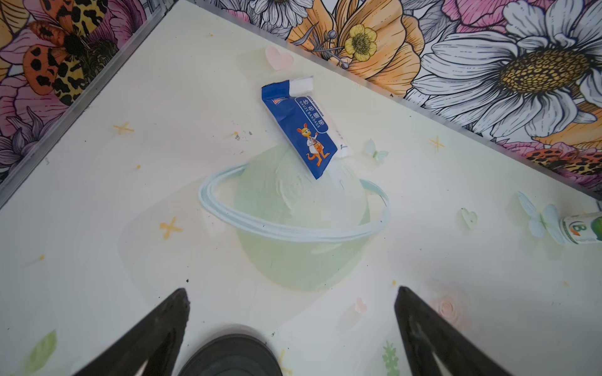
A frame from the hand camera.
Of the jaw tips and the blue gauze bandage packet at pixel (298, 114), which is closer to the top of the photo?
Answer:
the blue gauze bandage packet at pixel (298, 114)
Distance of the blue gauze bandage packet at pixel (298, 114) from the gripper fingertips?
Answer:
25.6 centimeters
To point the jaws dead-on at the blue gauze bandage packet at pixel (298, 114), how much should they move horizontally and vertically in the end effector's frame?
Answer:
right by 0.5 centimeters, up by 3.2 centimeters
